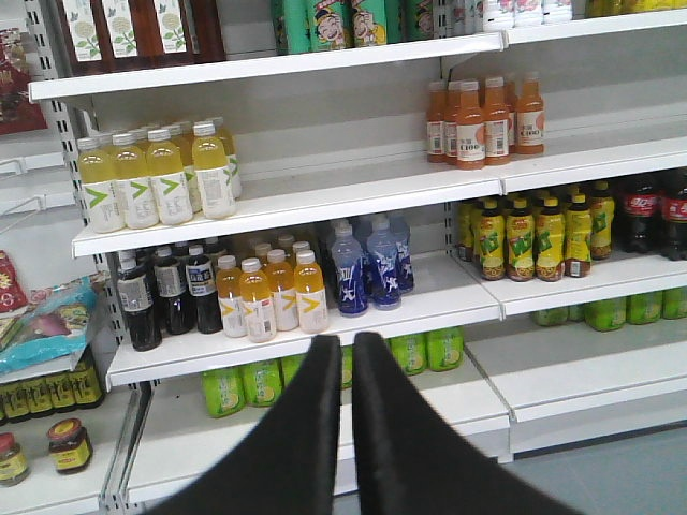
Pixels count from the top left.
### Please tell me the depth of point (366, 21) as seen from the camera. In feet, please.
3

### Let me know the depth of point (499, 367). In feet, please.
5

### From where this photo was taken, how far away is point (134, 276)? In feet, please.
4

